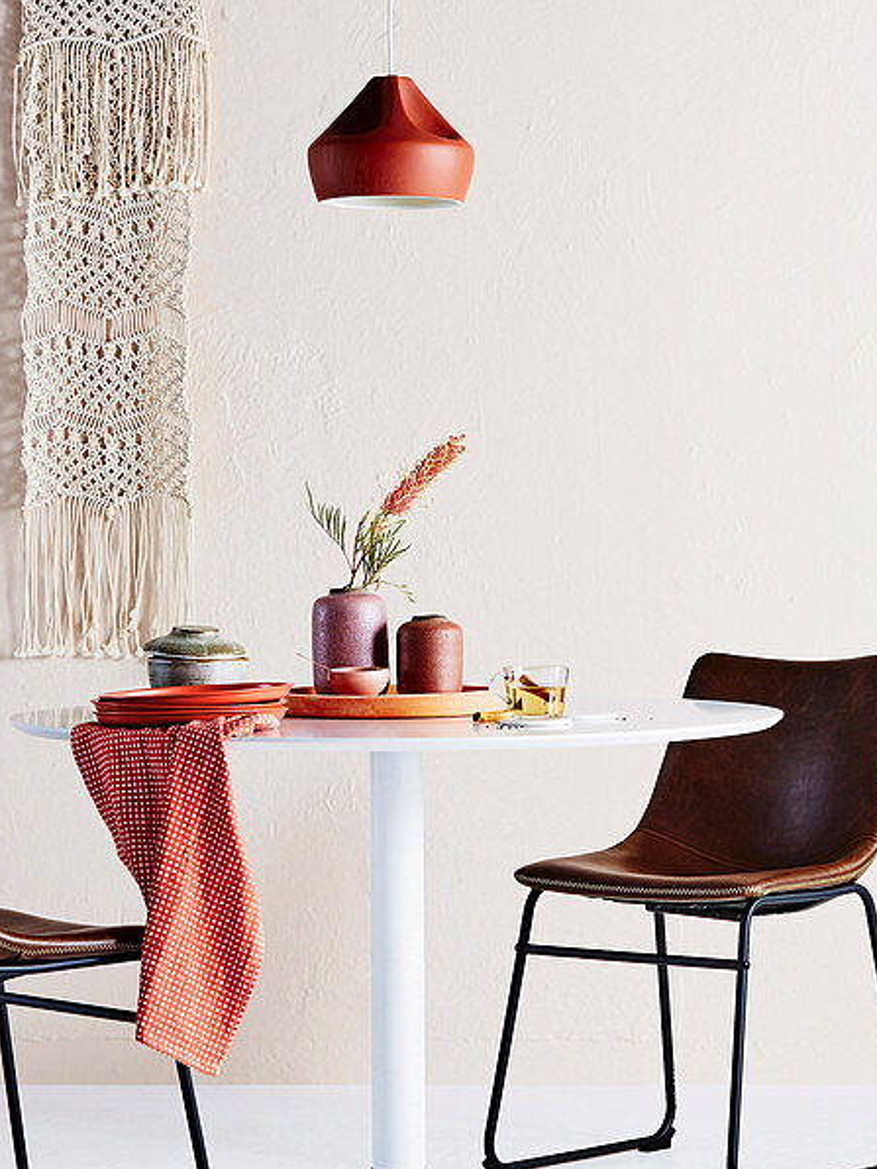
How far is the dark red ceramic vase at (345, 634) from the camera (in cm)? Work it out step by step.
Edge pixels: (328, 592), (328, 692)
True span: about 12.4 cm
Apparent span = 692 - 592 = 100 px
Focal length: about 2380 px
Distance = focal length * true span / apparent span = 2380 * 12.4 / 100 = 295.1 cm
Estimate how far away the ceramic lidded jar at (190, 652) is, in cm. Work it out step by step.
Edge pixels: (144, 657), (247, 652)
True span: about 12.8 cm
Apparent span = sqrt((247 - 144)^2 + (657 - 652)^2) = 103 px
Distance = focal length * true span / apparent span = 2380 * 12.8 / 103 = 295.8 cm
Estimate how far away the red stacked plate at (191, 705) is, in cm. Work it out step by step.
Edge pixels: (93, 710), (288, 698)
True span: about 23.1 cm
Apparent span = sqrt((288 - 93)^2 + (710 - 698)^2) = 195 px
Distance = focal length * true span / apparent span = 2380 * 23.1 / 195 = 281.9 cm
